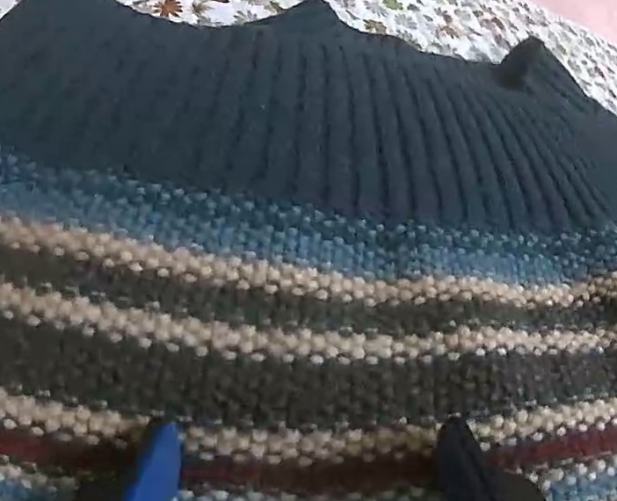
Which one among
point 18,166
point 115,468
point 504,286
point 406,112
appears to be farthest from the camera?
point 406,112

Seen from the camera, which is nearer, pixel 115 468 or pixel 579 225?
pixel 115 468

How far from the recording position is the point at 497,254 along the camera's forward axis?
0.155 metres

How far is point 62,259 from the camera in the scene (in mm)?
120

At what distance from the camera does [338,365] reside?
12.6 cm

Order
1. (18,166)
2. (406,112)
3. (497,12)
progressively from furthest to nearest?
(497,12)
(406,112)
(18,166)

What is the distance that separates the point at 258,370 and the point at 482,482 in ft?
0.184

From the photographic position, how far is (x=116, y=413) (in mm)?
108

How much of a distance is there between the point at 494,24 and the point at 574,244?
20.3 centimetres

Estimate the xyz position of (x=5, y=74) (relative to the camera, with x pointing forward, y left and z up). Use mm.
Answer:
(133, 87, 53)

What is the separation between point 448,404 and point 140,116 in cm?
11.6

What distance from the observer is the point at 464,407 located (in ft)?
0.415

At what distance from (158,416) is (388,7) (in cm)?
24.1

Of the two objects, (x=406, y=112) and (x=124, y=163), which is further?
(x=406, y=112)

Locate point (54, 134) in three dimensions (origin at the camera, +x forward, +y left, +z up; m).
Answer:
(0.134, 0.070, 0.033)

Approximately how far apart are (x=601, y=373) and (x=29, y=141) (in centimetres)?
17.7

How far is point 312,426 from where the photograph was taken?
0.117 meters

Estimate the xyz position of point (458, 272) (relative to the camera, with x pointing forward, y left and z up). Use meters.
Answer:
(0.147, -0.042, -0.006)

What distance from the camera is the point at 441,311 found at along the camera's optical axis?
0.139 meters

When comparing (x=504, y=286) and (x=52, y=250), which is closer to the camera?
(x=52, y=250)

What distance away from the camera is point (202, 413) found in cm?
11.3

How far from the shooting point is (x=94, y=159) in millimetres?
136

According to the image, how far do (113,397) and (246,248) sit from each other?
50 mm
